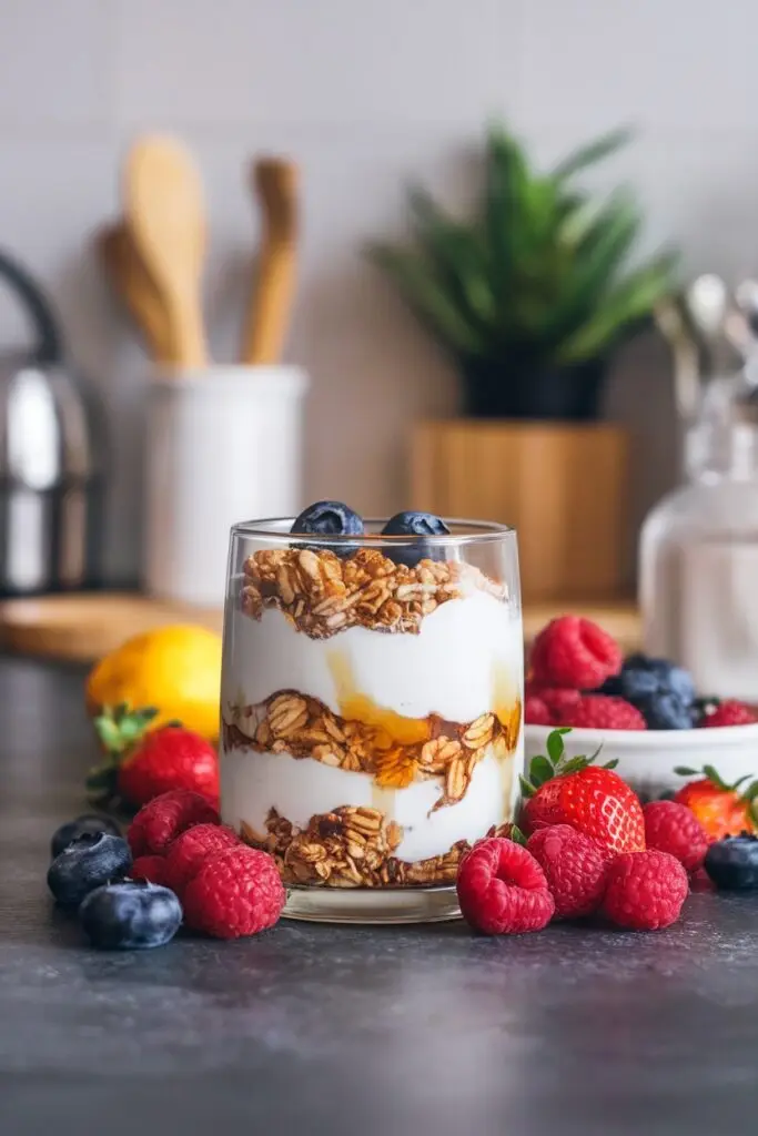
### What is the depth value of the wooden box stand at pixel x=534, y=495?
153.3 cm

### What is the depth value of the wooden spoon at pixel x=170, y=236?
153.3 cm

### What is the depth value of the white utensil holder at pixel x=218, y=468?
150.2 cm

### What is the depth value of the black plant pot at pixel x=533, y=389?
154.3 cm

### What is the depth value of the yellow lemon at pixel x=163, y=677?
109.3 cm

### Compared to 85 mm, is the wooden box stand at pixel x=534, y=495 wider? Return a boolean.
true

